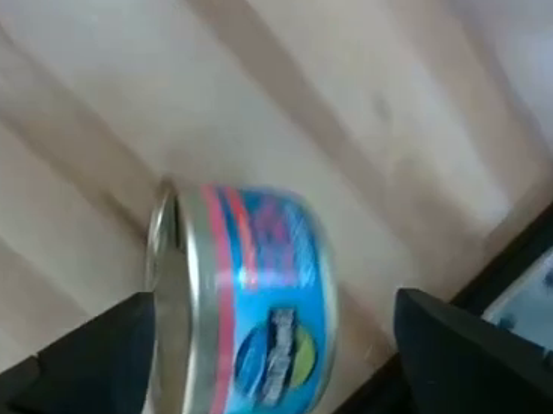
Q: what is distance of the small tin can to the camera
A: Around 12.2 cm.
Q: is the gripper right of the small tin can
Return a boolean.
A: True
